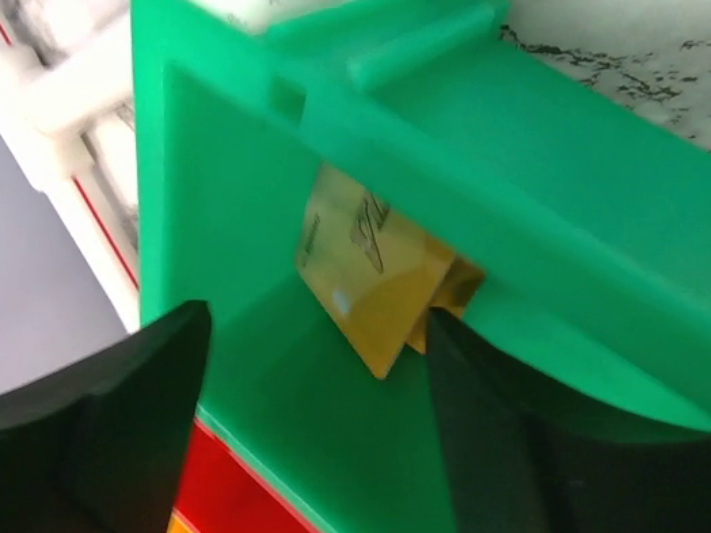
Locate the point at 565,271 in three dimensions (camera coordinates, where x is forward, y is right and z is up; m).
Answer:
(0.066, 0.026, -0.001)

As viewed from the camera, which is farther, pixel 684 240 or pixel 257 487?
pixel 257 487

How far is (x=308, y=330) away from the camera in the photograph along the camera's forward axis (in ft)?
0.60

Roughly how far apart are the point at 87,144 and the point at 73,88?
7.6 centimetres

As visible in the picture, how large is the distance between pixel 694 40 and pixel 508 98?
0.138 ft

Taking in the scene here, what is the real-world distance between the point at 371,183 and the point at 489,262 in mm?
20

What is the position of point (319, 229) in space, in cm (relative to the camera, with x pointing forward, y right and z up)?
(17.3, -1.2, 1.2)

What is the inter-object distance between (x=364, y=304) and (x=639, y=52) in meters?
0.10

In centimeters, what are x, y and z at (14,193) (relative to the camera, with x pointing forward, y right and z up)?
(37.1, -24.7, 5.3)

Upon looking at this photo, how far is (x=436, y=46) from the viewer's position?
0.328ft

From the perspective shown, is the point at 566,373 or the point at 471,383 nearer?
the point at 471,383

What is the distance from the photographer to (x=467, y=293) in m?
0.17

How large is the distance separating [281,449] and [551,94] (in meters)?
0.12

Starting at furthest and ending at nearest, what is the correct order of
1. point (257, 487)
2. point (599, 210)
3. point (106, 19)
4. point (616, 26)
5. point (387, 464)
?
point (257, 487), point (106, 19), point (387, 464), point (616, 26), point (599, 210)

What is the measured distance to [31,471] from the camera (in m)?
0.06

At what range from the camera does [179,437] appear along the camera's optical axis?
0.12 metres

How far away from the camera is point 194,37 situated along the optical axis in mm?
82

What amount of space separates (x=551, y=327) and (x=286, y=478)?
0.09m

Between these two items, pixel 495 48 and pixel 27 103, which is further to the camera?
pixel 27 103

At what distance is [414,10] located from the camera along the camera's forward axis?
0.354ft

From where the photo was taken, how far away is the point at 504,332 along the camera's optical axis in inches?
6.90

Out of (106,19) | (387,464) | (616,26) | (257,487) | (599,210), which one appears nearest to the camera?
(599,210)

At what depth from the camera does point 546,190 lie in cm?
8.7
